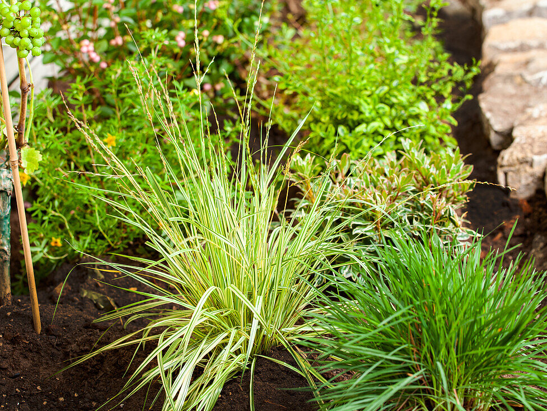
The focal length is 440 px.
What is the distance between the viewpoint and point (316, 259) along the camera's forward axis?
5.25 feet

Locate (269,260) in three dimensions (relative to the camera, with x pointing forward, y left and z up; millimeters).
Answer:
(1460, 14, -181)

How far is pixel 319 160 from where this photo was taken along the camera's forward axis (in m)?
2.60

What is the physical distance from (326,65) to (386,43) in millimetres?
385

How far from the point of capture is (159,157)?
7.26 ft

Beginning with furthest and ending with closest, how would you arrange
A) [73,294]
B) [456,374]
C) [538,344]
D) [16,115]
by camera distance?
[16,115]
[73,294]
[538,344]
[456,374]

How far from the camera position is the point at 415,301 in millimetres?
1112

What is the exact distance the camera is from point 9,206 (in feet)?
5.63

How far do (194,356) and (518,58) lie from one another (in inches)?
150

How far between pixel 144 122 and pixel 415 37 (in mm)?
4146

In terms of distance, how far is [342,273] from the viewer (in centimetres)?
182

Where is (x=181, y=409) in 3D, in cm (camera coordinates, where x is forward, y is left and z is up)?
(127, 26, -58)

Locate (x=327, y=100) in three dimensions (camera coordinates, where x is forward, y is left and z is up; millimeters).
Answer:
(2828, -345, 674)

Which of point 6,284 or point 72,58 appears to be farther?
point 72,58

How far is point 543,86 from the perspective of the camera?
3.30m

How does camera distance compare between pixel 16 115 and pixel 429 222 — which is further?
pixel 16 115

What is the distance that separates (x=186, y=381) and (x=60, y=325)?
0.74 m

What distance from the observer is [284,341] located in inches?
52.8

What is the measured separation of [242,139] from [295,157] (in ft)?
0.79

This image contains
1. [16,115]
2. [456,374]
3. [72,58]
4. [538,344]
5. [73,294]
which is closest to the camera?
[456,374]

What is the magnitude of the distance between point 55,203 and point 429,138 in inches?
79.6

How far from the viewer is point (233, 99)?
3190 mm

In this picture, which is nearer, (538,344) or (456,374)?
(456,374)
